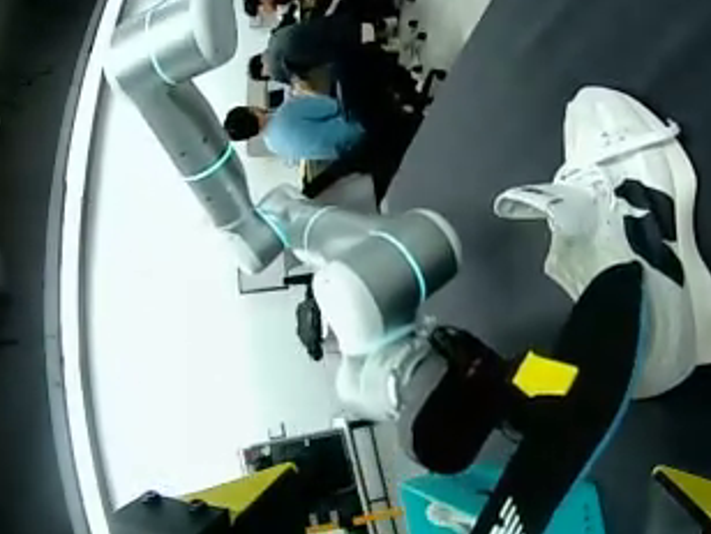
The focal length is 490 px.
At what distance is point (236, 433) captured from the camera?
316.5cm

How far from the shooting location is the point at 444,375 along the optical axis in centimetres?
37.7

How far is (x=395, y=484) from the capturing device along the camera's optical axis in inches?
128.48

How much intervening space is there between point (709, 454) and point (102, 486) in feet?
11.526

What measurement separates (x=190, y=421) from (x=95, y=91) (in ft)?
8.637

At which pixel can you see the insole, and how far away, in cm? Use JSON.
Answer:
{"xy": [555, 431], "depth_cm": 27.1}

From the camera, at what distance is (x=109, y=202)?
3.462 m

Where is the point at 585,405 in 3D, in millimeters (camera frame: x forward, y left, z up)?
(261, -136, -84)

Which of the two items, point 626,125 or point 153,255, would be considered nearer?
point 626,125

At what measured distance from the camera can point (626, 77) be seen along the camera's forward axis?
1.298 feet

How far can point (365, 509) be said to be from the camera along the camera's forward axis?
2663 mm

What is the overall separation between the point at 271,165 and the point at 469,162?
3.256 meters

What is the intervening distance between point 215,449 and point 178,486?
39.5 cm

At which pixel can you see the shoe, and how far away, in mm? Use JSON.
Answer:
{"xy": [640, 220], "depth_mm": 329}

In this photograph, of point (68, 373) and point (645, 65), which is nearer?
point (645, 65)

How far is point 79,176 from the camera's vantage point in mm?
3156

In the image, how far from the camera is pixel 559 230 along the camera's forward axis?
13.06 inches

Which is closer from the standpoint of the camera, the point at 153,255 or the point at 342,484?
the point at 342,484

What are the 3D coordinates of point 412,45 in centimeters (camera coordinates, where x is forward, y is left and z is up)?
(310.7, -32.2, 152.5)
